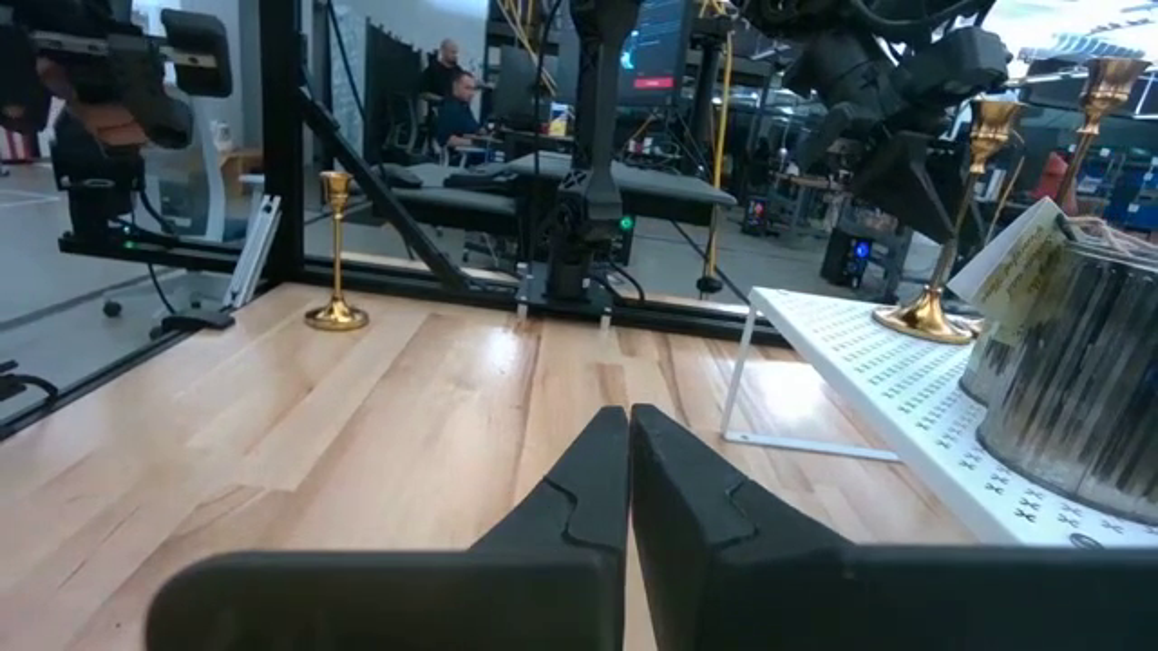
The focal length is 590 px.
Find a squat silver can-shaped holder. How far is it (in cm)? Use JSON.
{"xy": [1068, 431], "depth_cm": 22.3}
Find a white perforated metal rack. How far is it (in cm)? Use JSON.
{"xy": [894, 371], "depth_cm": 33.6}
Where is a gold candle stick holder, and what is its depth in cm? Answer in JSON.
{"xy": [339, 317], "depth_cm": 64.3}
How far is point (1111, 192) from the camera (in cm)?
431.7
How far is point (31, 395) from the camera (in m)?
0.429
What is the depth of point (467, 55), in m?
3.753
